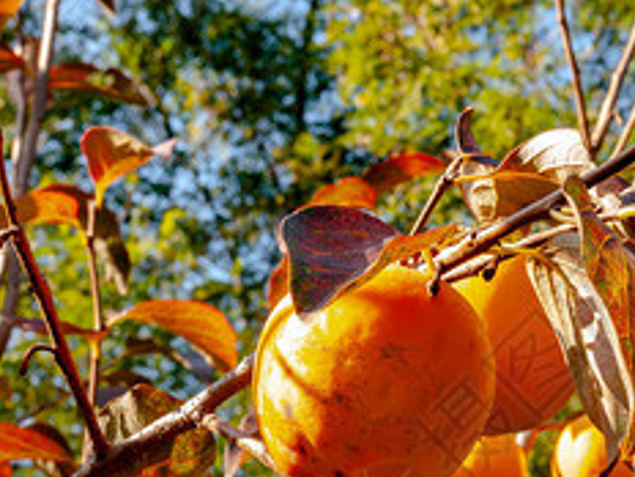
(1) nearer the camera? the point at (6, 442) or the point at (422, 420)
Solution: The point at (422, 420)
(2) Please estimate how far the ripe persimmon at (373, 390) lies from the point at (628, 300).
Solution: Approx. 3.1 inches
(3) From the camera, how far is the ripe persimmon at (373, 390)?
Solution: Approx. 18.5 inches
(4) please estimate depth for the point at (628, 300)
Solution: Approx. 17.7 inches
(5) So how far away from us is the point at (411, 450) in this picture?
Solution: Approx. 18.7 inches
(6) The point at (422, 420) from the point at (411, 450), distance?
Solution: Approx. 0.4 inches
